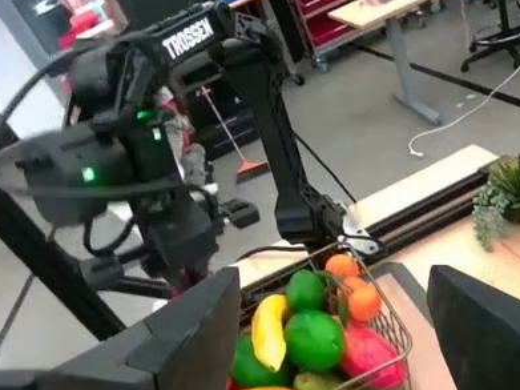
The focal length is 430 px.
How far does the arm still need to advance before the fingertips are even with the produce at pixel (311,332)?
11.9 inches
